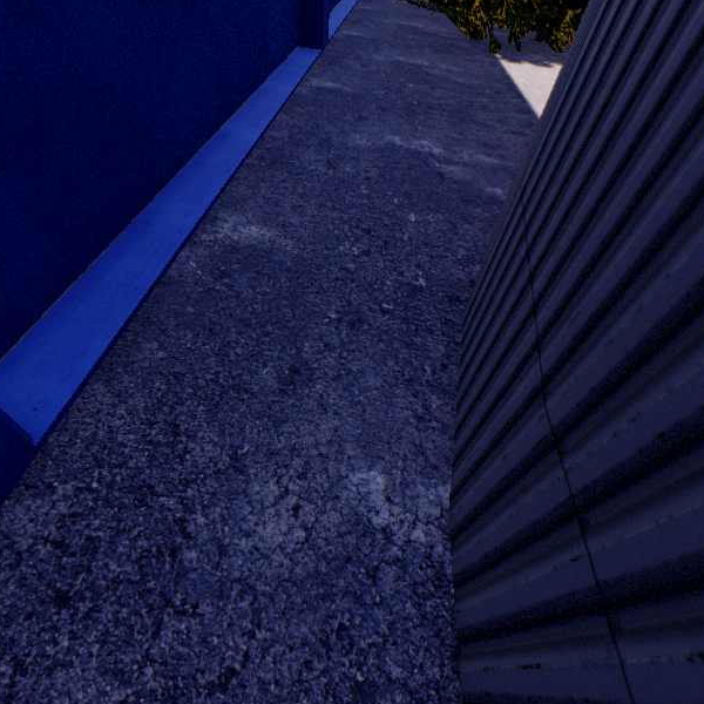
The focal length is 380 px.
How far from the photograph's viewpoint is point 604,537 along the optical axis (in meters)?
0.81

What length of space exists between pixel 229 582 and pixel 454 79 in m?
8.90

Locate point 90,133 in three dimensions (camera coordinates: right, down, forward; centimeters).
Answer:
(-178, -149, 249)

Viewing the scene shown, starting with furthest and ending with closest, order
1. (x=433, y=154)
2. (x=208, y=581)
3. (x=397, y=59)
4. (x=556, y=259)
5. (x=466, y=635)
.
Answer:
(x=397, y=59) > (x=433, y=154) > (x=208, y=581) > (x=466, y=635) > (x=556, y=259)

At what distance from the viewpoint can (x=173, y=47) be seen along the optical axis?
3.29m

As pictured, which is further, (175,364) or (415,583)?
(175,364)

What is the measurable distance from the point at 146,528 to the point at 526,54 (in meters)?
12.7

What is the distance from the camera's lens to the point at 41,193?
7.16 ft

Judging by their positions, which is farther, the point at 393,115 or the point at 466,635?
the point at 393,115

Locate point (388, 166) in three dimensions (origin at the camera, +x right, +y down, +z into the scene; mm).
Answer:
(430, -2196, 4401)

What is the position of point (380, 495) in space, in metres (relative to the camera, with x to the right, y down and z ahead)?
(0.14, 0.71, 1.87)

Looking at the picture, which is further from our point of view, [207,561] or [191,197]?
[191,197]

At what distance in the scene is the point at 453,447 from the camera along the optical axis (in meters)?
2.08

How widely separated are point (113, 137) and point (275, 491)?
280 cm

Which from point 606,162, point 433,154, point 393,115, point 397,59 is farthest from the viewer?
point 397,59

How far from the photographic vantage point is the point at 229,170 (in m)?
3.85

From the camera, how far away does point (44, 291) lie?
2305 millimetres

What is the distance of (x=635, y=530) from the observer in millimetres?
737

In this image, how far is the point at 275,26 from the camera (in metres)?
6.05

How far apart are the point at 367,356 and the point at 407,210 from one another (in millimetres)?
1995

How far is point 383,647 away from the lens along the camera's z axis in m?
1.49

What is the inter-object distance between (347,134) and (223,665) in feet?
17.7

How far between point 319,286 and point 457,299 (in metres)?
1.06
